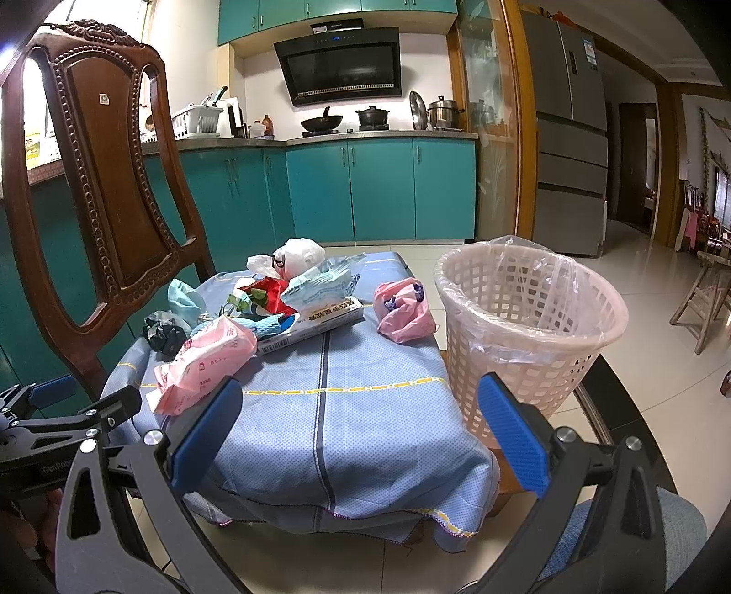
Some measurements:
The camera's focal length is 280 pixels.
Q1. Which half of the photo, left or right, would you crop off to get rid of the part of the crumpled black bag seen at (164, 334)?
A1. Left.

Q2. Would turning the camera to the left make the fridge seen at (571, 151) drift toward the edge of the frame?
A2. Yes.

